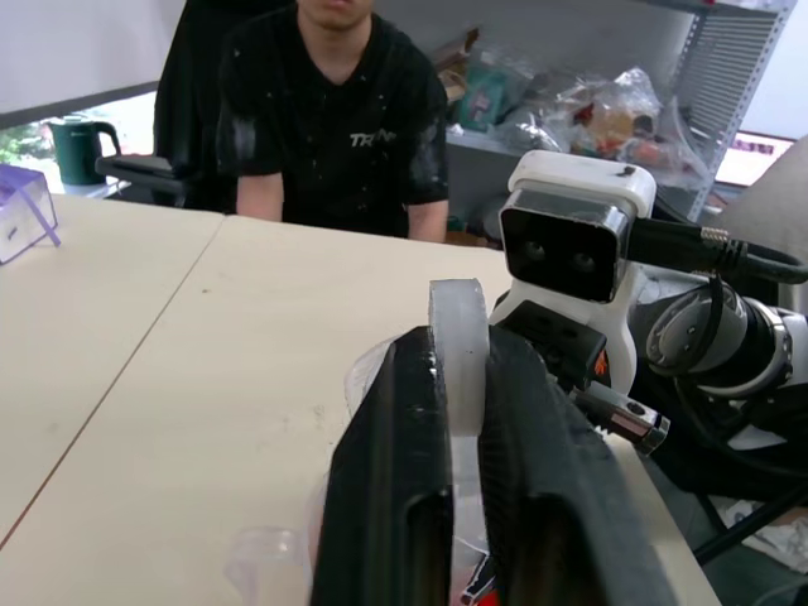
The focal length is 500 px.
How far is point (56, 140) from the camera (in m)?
1.236
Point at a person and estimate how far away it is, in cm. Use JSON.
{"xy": [335, 114], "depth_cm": 85.3}
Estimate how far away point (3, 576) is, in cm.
22.2
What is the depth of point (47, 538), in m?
0.239
